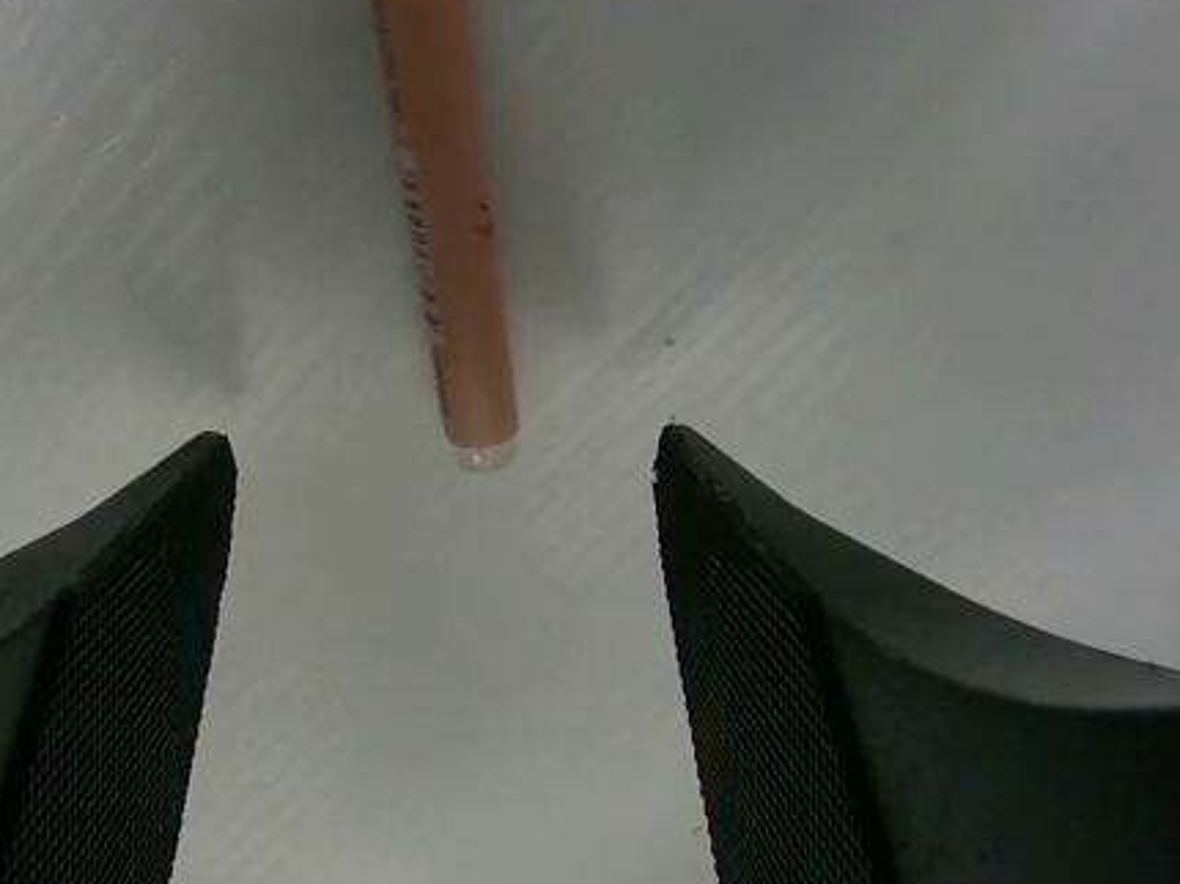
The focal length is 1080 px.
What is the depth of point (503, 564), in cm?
18.3
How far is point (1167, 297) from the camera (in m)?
0.170
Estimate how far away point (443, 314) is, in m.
0.148
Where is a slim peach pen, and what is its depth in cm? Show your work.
Location: (440, 201)
Edge pixels: (382, 64), (480, 50)
Apparent size = √((480 - 382)² + (64 - 50)²) = 99 px
Real size ≈ 1.2 cm
Depth = focal length × real size / apparent size = 1080 × 1.2 / 99 = 13.1 cm
